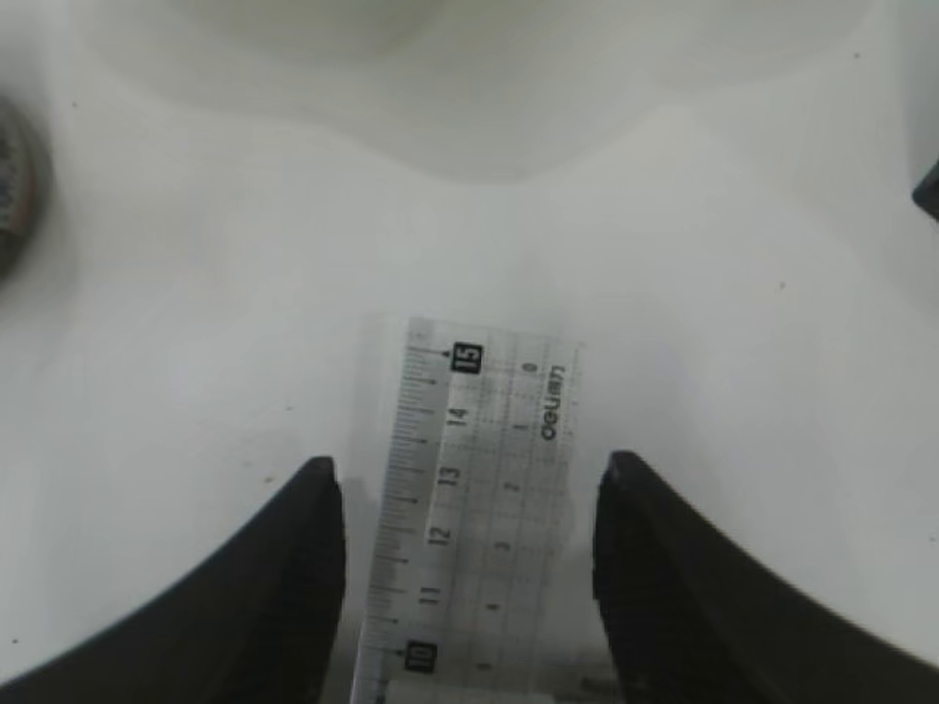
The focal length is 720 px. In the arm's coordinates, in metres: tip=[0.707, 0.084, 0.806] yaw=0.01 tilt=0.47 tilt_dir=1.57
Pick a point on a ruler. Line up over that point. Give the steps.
Ruler: at (477, 500)
Going straight down, the gripper lands at: (464, 466)
Error right in the image ≈ 0.002 m
Error up in the image ≈ -0.006 m
Image right, in the arm's axes = (cos(yaw), sin(yaw)) = (cos(0.01), sin(0.01)) = (1.000, 0.010)
Image up, in the arm's axes = (-sin(yaw), cos(yaw)) = (-0.010, 1.000)
Move = error right × image right + error up × image up = 0.002 × (1.000, 0.010) + (-0.006) × (-0.010, 1.000) = (0.002, -0.006) m
Goal = tip + move = (0.707, 0.084) + (0.002, -0.006) = (0.709, 0.078) m
Distance to move = √(0.002² + (-0.006)²) = 0.006 m
Lined up before moving (within 0.02 m)? 0.006 < 0.02, so yes
